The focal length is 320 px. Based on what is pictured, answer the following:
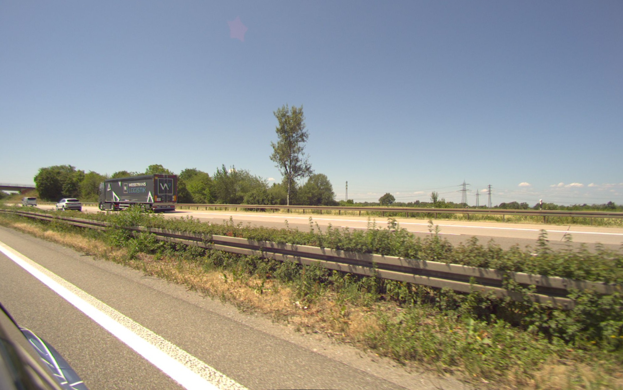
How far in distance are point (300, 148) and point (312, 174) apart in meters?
3.16

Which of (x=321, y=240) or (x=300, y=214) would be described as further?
(x=300, y=214)

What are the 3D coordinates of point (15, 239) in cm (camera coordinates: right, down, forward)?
(-1109, 169, 1233)

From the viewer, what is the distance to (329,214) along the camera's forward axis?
30048 mm

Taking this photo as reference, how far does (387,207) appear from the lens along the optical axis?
87.2ft

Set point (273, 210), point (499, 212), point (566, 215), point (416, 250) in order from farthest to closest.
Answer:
1. point (273, 210)
2. point (499, 212)
3. point (566, 215)
4. point (416, 250)

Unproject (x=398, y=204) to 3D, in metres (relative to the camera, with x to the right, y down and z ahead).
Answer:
(7.38, 0.81, 25.93)

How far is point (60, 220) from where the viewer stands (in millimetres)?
14288

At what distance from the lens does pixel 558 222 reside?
19.1 m

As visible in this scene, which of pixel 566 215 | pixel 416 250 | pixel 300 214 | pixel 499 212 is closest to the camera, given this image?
pixel 416 250

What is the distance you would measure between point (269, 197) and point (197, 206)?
32.3ft

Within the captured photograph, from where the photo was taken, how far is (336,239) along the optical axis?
12346mm

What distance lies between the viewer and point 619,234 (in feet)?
42.8

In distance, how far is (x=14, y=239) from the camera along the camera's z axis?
12568mm

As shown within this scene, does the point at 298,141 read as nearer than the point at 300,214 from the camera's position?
No

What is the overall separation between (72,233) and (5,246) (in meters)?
2.59

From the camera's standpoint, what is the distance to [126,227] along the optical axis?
31.2 ft

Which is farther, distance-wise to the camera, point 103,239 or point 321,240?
point 321,240

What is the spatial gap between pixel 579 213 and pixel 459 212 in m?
5.90

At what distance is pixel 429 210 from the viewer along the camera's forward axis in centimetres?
2191

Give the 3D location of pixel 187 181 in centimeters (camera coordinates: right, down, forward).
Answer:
(-1251, -123, 3404)

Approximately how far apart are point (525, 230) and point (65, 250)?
710 inches

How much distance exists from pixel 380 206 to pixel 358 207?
118 inches
